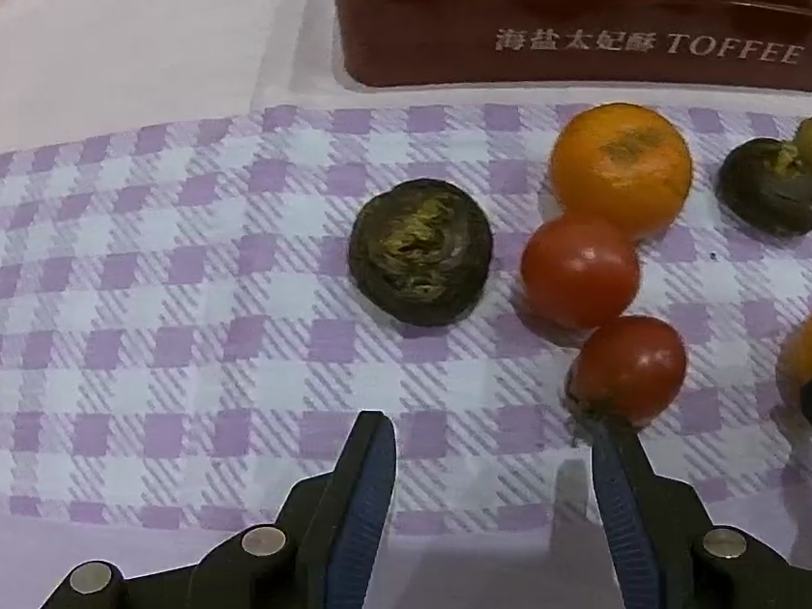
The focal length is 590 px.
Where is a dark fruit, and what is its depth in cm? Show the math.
Location: (420, 245)
Endpoints: (399, 319), (440, 181)
Apparent span = sqrt((440 - 399)^2 + (319 - 181)^2) = 144 px
Real span ≈ 3.8 cm
Depth = focal length * real span / apparent span = 590 * 3.8 / 144 = 15.6 cm
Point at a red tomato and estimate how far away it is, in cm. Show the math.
Location: (581, 262)
Endpoints: (520, 271), (639, 271)
Apparent span = 639 - 520 = 119 px
Real span ≈ 3.1 cm
Depth = focal length * real span / apparent span = 590 * 3.1 / 119 = 15.4 cm
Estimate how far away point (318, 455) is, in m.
0.143
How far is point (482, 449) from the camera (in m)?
0.147
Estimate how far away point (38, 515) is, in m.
0.126
